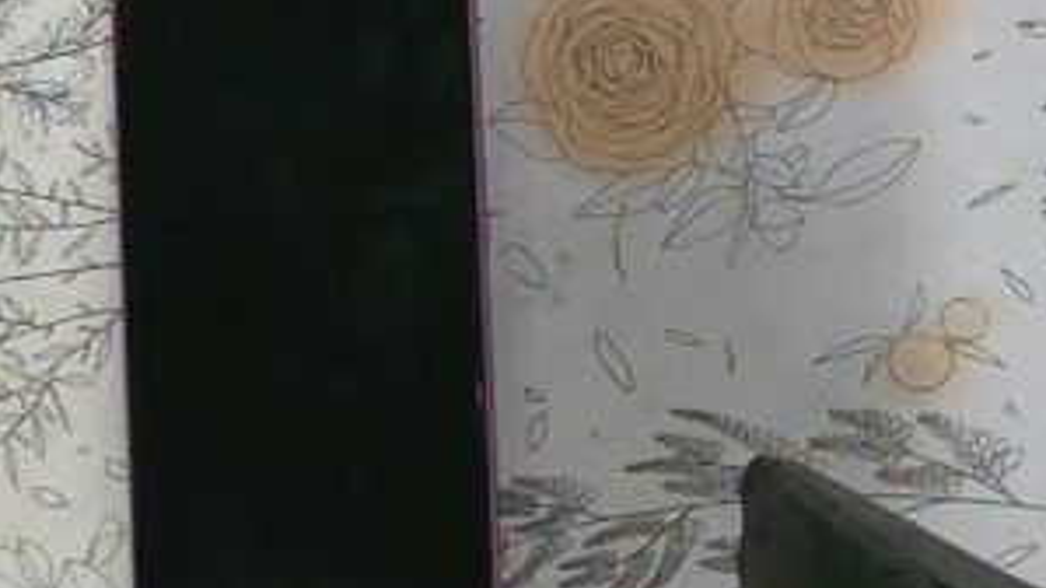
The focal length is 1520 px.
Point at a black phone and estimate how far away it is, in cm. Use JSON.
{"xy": [295, 36], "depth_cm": 29.1}
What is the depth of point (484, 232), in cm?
28.7
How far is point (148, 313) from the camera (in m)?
0.295
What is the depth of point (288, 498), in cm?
28.9
